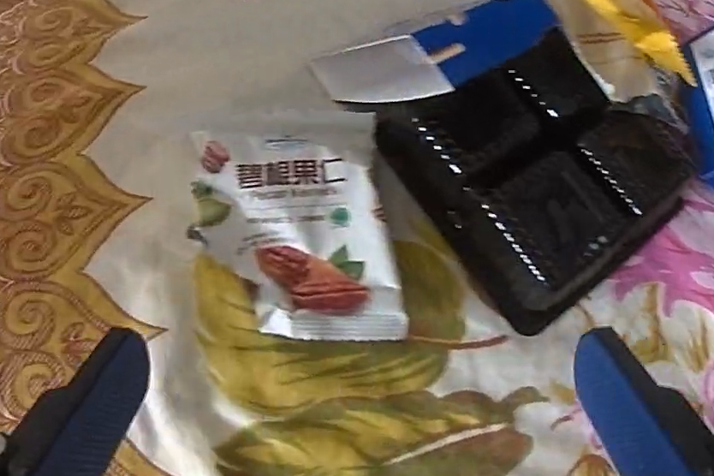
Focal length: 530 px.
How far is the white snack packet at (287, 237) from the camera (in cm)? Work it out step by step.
Actual span ≈ 6.7 cm
Opposite edges: (204, 253), (382, 219)
Span in pixels = √((382 - 204)² + (253 - 219)²) = 181 px
Depth = focal length × actual span / span in pixels = 530 × 6.7 / 181 = 19.6 cm
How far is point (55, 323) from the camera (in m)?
0.179
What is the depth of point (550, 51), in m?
0.221
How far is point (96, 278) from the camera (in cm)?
19.1
